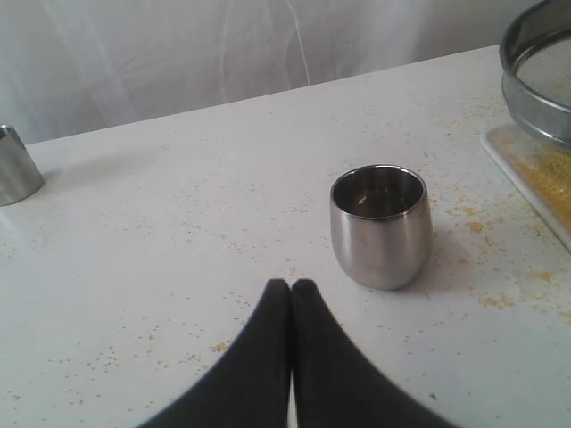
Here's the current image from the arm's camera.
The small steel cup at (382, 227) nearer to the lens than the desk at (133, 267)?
Yes
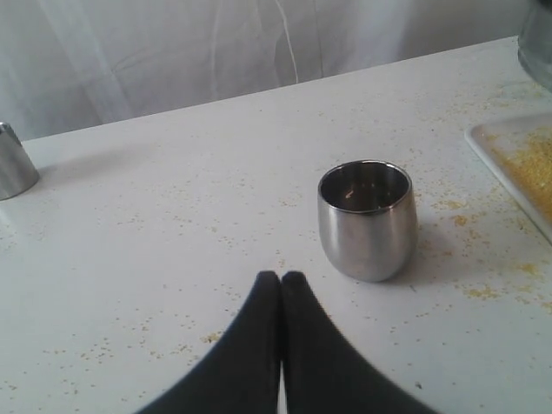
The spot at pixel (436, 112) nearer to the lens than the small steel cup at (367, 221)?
No
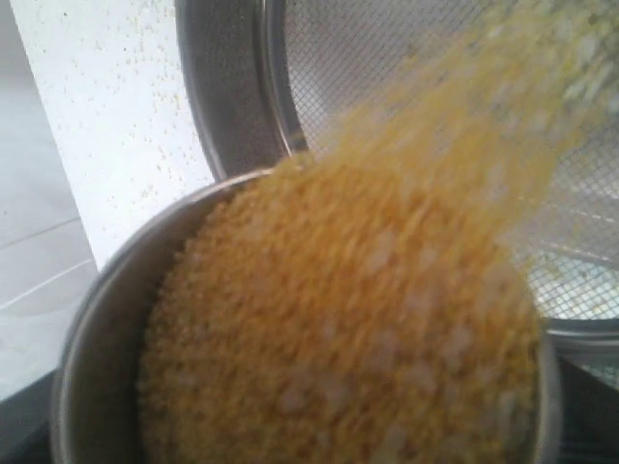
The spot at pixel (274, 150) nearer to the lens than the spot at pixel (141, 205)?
Yes
